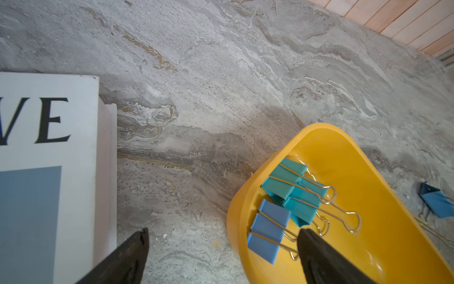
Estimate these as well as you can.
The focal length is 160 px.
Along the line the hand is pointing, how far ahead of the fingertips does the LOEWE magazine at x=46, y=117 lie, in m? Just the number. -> 0.042
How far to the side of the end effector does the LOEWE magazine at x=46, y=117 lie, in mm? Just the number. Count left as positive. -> 121
